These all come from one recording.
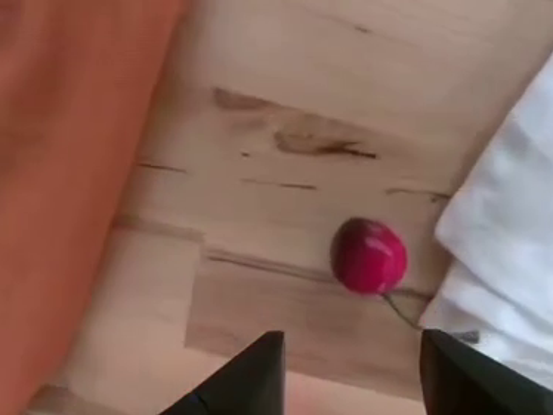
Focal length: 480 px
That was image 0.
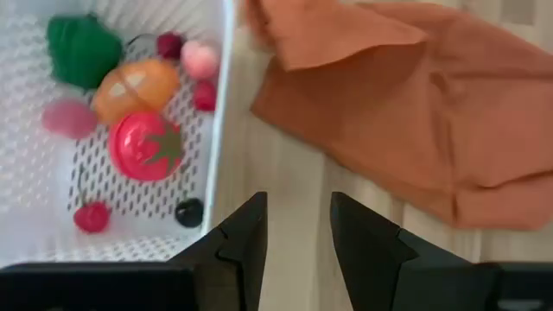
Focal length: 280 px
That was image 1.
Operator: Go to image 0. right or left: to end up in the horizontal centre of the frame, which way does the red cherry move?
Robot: Left
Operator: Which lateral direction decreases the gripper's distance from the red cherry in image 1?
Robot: Left
